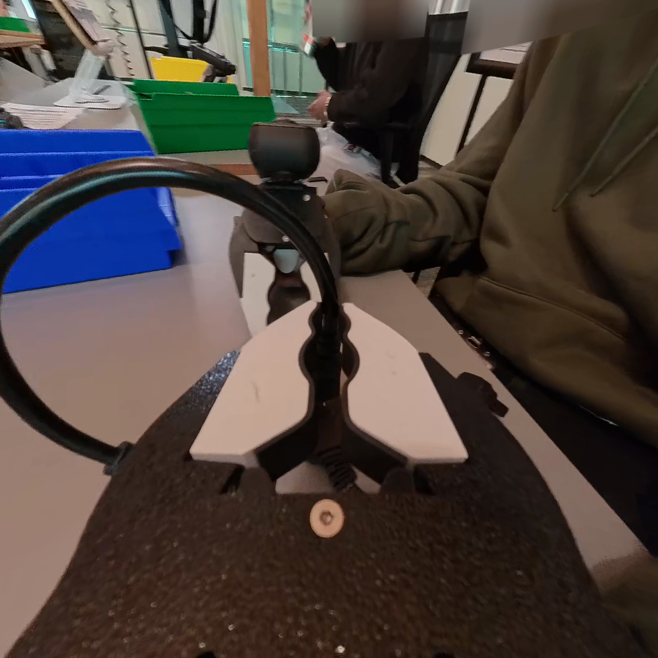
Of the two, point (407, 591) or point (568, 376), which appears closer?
point (407, 591)

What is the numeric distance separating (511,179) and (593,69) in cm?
9.8

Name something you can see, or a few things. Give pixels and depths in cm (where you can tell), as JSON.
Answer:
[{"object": "green bin", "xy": [203, 113], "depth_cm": 58.4}, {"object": "olive hoodie", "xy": [551, 231], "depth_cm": 29.0}, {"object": "black cord", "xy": [142, 178]}]

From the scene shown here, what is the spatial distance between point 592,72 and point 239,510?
422 millimetres

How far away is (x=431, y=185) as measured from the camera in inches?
15.15

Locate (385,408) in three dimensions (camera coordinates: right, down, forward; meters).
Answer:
(0.015, 0.021, 0.074)

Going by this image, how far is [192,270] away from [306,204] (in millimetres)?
181

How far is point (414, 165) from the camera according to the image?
117.6cm

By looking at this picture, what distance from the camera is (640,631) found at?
14.8 centimetres

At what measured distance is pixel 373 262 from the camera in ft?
1.16

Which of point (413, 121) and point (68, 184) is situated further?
point (413, 121)

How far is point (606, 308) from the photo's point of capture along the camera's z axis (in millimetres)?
262

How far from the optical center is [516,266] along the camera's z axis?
12.07 inches

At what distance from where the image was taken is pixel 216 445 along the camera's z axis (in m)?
0.07

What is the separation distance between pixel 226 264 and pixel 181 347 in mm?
142

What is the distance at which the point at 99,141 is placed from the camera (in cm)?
37.9

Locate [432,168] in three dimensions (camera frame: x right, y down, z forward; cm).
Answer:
(126.4, -196.9, 337.8)

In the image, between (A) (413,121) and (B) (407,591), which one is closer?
(B) (407,591)
